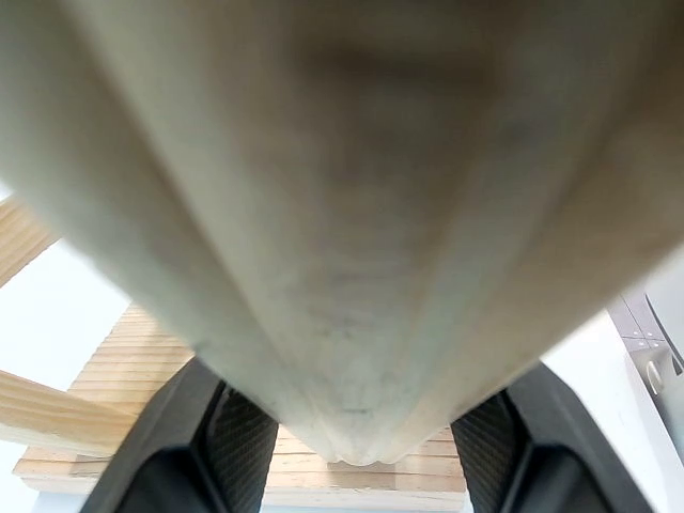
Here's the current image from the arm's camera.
(1) For the point at 253,493 and the point at 228,75, how much farther from the camera is the first (cm)? Just the number.
Solution: 3.2
(2) Compute the depth of the point at 257,335 in camera coordinates. Report lengths in cm. Just the number.
Solution: 4.9
(3) From the camera's point of view, is the point at 523,230 more than 8.2 cm away? Write 1 for yes and 0 for no.
Solution: 0
(4) Between the point at 138,345 and the point at 345,296, what's closest to the camera?
Solution: point at 345,296
(5) How far into the scene is the point at 649,140, counting from the camera (cm)? Just the number.
Solution: 3.8
